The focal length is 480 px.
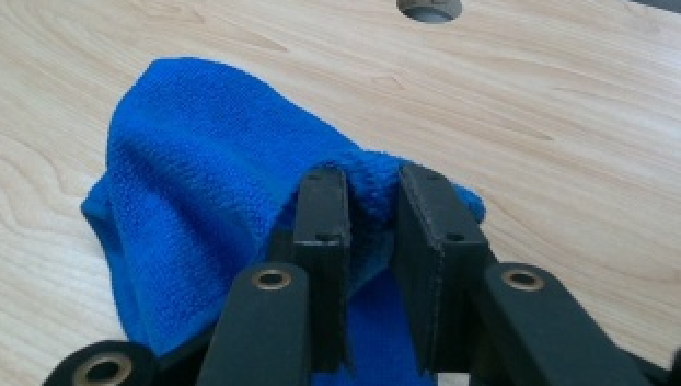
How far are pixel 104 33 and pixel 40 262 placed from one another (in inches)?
7.20

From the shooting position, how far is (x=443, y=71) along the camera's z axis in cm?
31.0

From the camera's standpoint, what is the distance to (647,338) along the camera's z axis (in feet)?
0.676

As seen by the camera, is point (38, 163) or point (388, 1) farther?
point (388, 1)

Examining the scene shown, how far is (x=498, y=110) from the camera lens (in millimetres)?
289

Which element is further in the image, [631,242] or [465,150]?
[465,150]

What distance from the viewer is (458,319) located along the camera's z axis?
7.8 cm

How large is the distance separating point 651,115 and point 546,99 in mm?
62

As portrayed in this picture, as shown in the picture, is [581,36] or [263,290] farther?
[581,36]

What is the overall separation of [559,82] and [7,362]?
13.01 inches

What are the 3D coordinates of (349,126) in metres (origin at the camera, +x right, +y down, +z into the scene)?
(0.005, -0.039, 0.279)

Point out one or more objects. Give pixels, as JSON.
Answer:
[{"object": "cloth", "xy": [206, 174]}]

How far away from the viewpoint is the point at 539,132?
10.97 inches

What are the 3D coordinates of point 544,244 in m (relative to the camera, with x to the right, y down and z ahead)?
(0.098, 0.025, 0.233)

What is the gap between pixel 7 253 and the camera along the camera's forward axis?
0.223m

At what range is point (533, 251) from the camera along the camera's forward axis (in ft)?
0.756

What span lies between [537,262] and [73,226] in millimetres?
225

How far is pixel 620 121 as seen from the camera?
11.22 inches
